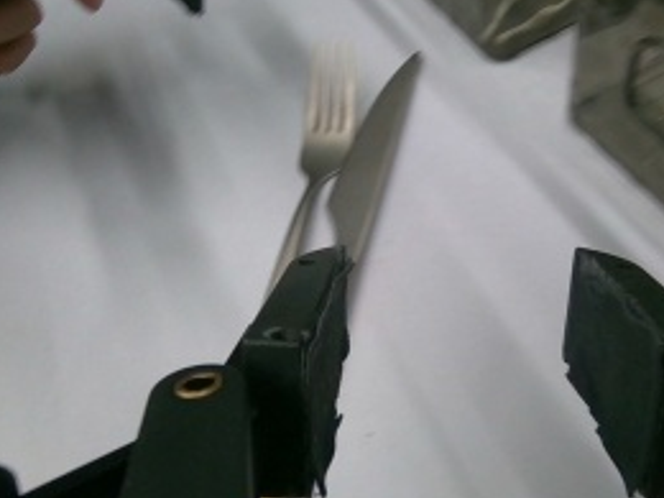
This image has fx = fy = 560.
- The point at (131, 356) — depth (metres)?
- 0.222 m
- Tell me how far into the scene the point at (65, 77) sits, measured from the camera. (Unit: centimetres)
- 33.6 cm
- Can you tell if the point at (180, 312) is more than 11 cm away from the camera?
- yes
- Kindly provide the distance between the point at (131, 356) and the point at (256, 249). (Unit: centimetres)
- 6.2 cm
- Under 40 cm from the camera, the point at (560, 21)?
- yes
